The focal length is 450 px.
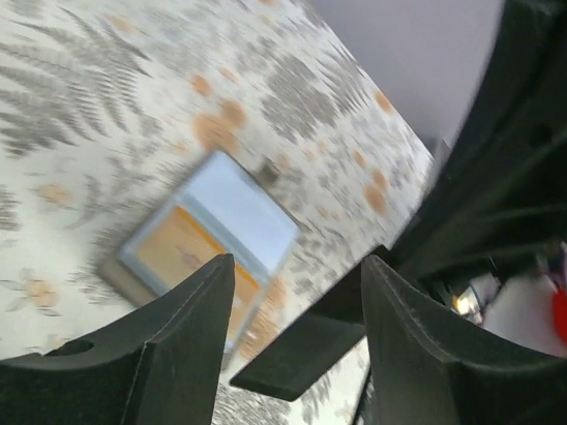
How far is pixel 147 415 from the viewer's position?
6.8 cm

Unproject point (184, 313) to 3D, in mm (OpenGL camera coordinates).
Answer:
(-20, -21, -92)

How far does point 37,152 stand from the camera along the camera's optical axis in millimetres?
278

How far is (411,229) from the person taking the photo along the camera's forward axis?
7.26 inches

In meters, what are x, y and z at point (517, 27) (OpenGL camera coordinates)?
(0.090, 0.071, -0.163)

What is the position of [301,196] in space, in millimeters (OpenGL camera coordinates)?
(18, 15, -434)

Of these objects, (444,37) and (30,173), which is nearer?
(30,173)

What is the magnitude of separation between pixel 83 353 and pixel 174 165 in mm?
289

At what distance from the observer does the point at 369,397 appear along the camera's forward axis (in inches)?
14.58

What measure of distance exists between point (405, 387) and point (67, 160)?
26.9cm

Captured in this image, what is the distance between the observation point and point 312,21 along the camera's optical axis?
0.634 meters

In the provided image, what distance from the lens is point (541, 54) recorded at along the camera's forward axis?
0.526 ft

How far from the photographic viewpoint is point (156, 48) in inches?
15.40

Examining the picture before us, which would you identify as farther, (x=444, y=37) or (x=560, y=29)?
(x=444, y=37)

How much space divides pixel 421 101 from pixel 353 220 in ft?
1.215

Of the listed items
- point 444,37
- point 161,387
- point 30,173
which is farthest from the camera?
point 444,37

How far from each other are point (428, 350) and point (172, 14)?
17.08 inches

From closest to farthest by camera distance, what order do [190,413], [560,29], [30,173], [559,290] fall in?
[190,413]
[560,29]
[30,173]
[559,290]

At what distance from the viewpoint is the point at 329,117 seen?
539 mm

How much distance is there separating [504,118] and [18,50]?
30.3cm

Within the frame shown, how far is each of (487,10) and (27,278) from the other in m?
0.664

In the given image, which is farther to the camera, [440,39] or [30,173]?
[440,39]

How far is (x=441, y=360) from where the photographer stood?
6.4 cm
